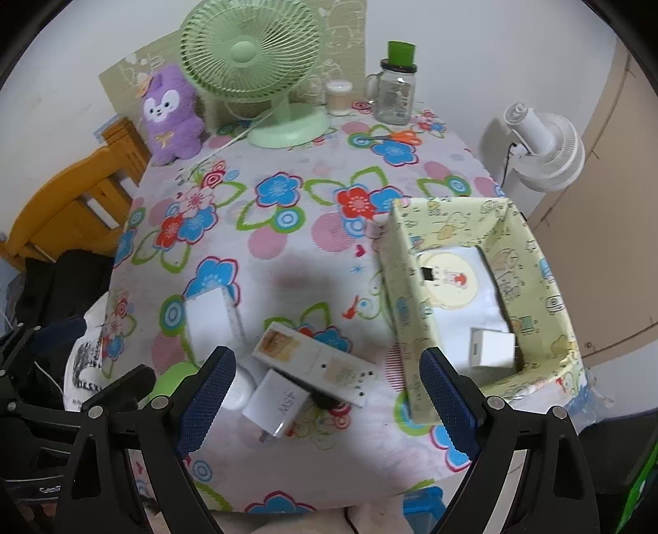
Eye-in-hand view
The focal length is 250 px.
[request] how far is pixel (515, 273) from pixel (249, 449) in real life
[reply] 349 mm
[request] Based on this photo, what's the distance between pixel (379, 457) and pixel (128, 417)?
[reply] 238 mm
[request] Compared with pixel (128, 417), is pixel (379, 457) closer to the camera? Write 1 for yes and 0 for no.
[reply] 0
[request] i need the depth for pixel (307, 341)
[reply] 249 mm
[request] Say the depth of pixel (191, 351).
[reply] 268 mm
